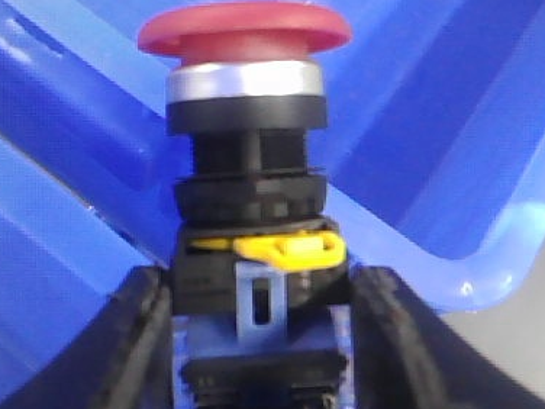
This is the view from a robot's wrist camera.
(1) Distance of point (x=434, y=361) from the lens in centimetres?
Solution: approx. 8.4 centimeters
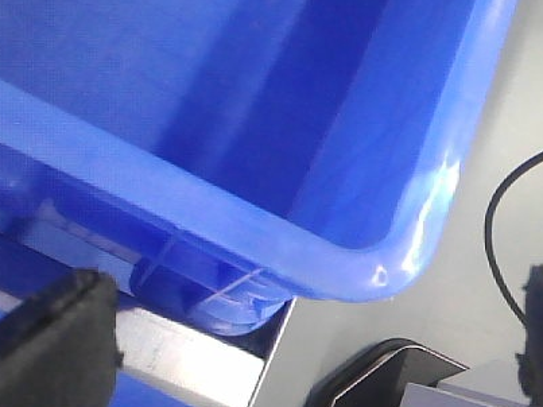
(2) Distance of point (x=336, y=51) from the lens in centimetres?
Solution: approx. 39.9 centimeters
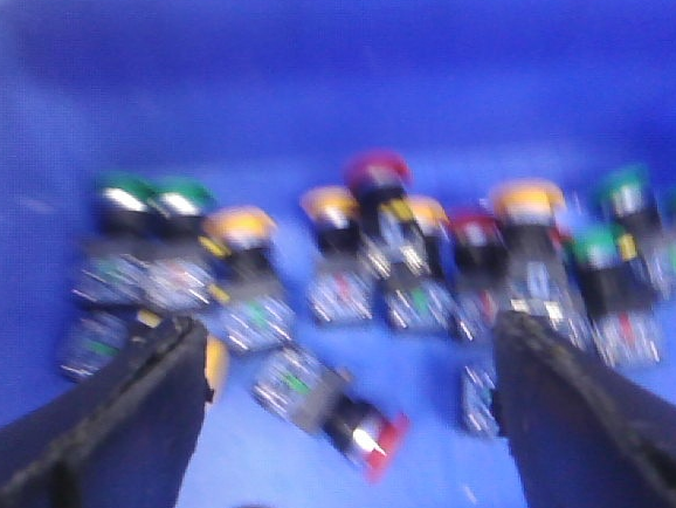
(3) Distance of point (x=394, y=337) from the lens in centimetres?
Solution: approx. 32.9 centimeters
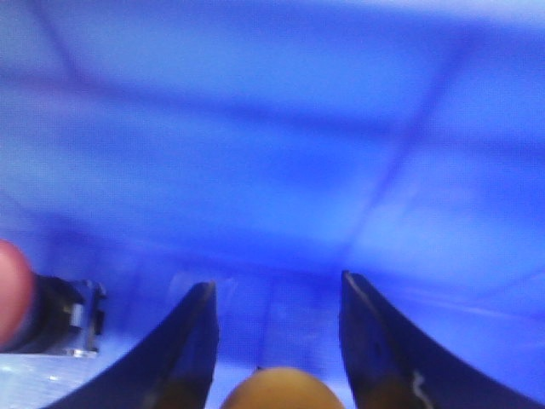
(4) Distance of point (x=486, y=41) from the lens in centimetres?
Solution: approx. 6.6 centimeters
